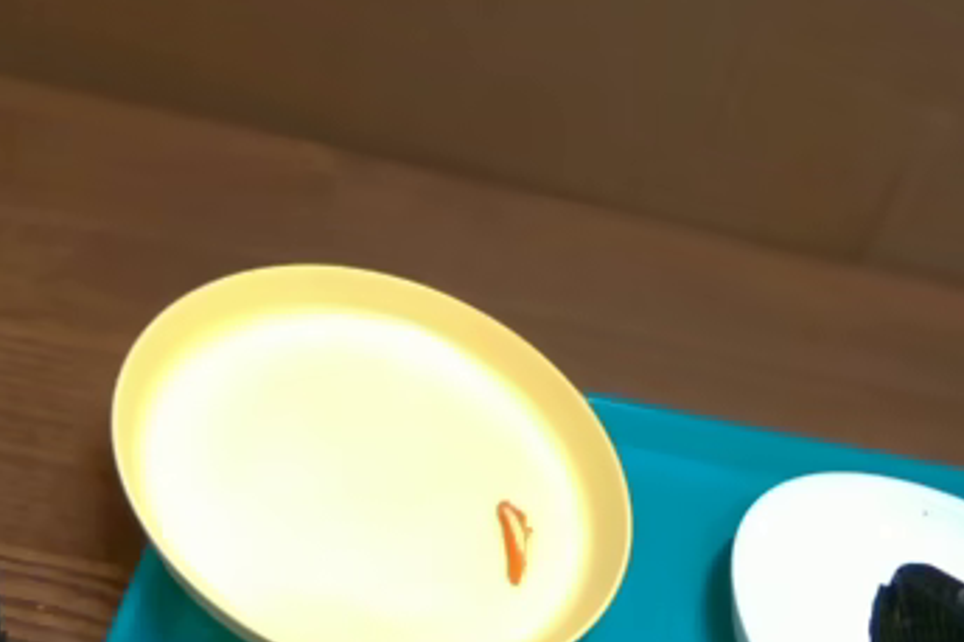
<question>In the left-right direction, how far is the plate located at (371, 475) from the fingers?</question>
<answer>left 0.023 m</answer>
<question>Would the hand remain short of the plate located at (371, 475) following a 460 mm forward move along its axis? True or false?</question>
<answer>false</answer>
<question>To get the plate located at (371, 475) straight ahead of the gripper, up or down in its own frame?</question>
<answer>down</answer>
